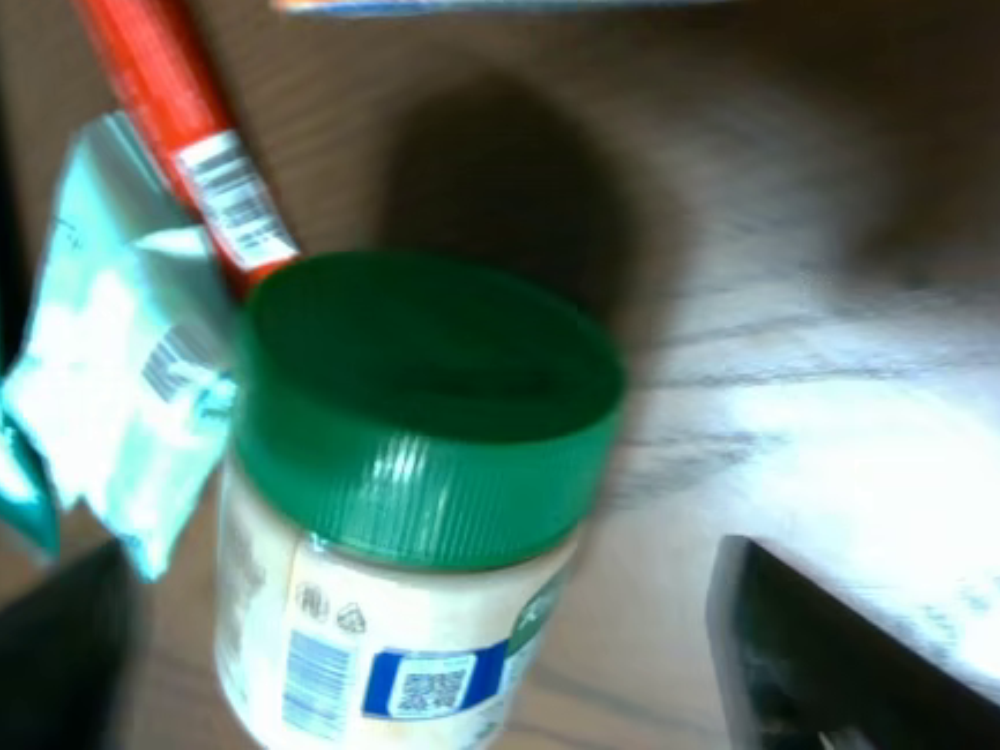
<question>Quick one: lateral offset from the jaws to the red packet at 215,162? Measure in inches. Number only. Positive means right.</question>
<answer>-1.9</answer>
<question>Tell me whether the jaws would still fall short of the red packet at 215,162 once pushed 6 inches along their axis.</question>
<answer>nope</answer>
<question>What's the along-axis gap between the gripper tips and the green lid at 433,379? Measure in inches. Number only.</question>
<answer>0.7</answer>
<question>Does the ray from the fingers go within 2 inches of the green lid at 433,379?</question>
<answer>yep</answer>
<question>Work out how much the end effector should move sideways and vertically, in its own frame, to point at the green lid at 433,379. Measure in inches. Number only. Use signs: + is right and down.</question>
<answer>0.1, -0.9</answer>
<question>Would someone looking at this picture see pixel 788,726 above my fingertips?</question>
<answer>nope</answer>
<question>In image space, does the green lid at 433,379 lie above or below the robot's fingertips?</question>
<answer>above</answer>
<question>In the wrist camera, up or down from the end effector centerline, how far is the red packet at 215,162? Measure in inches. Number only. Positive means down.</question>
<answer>-1.3</answer>
